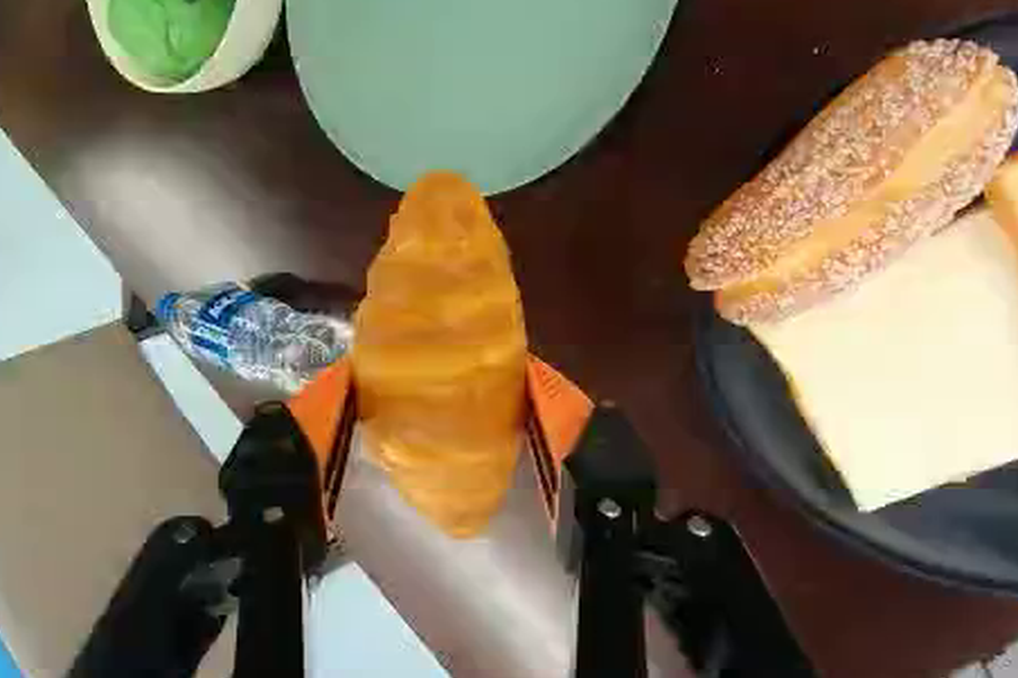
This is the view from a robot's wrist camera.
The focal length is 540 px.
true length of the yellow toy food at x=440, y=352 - 0.117 m
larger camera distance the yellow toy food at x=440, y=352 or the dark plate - the dark plate
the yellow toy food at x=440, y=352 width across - 0.054 m
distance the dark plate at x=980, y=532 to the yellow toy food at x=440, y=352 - 0.284 m
